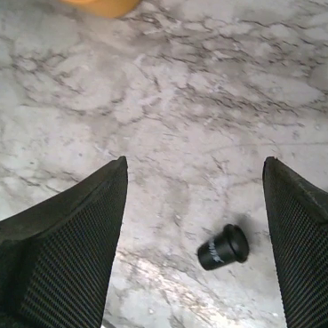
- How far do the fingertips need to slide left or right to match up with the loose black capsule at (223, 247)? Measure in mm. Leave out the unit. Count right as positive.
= 26
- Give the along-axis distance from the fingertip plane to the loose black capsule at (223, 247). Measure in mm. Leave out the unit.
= 34
